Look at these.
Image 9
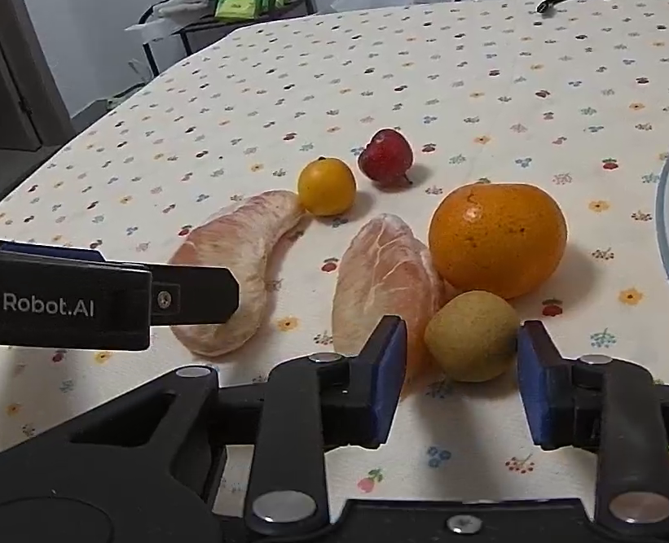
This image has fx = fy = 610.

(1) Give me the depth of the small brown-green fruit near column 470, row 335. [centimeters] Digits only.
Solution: 16.3
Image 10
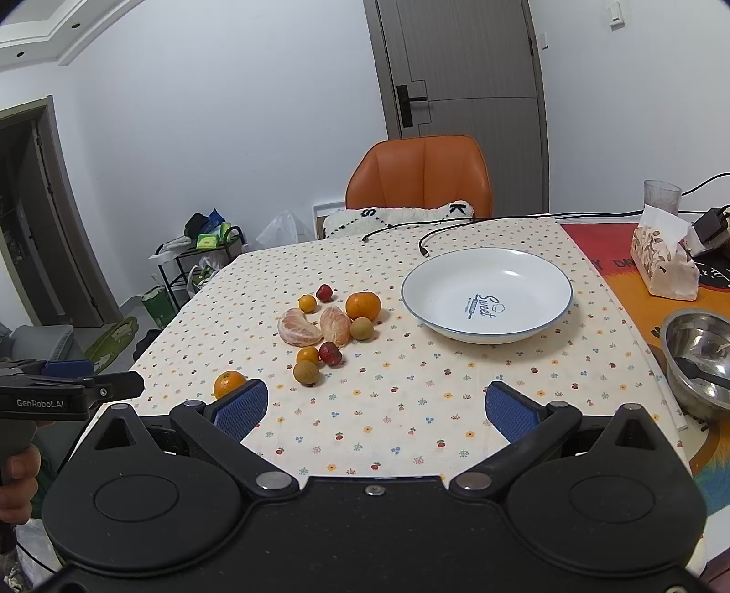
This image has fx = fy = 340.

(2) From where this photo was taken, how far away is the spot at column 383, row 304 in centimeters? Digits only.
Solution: 46.3
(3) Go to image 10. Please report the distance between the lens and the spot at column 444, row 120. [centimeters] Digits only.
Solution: 160.5
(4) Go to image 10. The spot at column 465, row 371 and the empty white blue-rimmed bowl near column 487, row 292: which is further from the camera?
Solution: empty white blue-rimmed bowl near column 487, row 292
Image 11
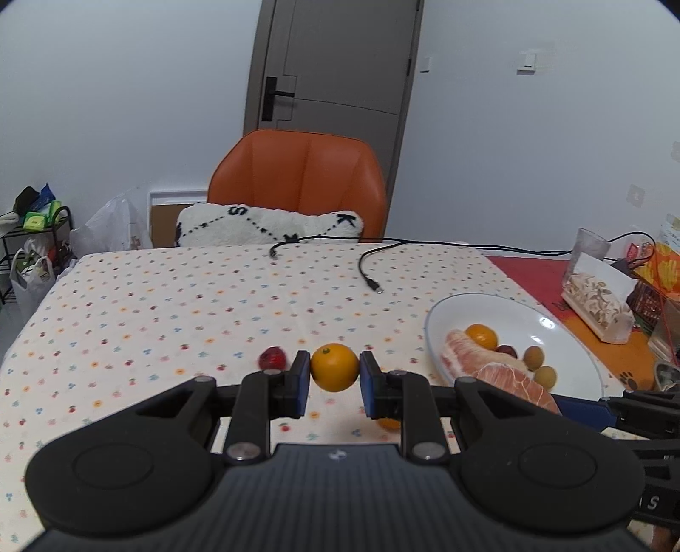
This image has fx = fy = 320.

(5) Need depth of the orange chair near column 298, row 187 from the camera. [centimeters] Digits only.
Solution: 85.1
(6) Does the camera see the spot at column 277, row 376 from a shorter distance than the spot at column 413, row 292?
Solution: yes
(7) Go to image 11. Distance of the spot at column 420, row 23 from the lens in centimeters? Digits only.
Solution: 131.3
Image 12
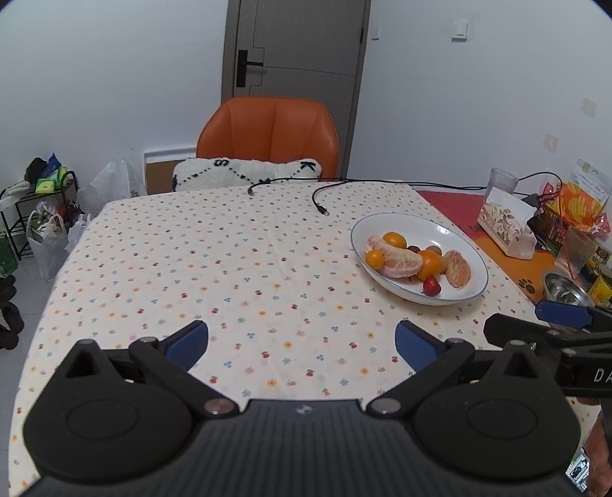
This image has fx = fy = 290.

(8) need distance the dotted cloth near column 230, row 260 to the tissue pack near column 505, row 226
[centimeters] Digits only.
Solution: 52.0
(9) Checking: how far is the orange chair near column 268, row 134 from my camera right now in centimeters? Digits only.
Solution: 91.8
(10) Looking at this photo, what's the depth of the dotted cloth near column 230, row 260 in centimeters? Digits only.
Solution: 37.4
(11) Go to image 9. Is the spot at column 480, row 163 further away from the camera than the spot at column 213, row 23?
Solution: no
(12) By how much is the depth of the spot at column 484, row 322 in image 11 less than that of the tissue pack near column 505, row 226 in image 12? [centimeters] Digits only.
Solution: 13.2
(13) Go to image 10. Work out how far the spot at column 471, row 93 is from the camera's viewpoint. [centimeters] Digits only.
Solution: 150.8
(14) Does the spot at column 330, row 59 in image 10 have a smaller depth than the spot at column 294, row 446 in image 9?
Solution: no
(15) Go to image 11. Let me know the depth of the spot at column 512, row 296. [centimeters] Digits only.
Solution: 44.7
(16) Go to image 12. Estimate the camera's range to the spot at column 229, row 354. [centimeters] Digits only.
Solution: 25.6
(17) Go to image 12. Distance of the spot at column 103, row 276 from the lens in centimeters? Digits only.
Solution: 31.5
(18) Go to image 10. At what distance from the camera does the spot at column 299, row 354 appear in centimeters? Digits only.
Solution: 37.0
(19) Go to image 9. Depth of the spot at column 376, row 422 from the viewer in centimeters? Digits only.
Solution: 10.1
